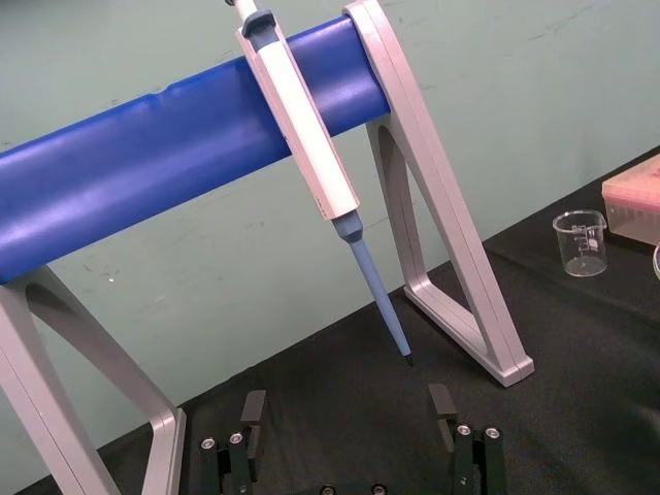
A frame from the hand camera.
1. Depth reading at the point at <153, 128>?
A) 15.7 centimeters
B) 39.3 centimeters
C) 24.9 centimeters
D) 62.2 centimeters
C) 24.9 centimeters
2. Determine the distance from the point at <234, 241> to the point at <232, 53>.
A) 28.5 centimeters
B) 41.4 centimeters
A) 28.5 centimeters
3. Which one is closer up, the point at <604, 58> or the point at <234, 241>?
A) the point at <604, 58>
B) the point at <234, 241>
B) the point at <234, 241>
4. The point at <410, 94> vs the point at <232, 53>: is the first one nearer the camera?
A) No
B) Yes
B) Yes
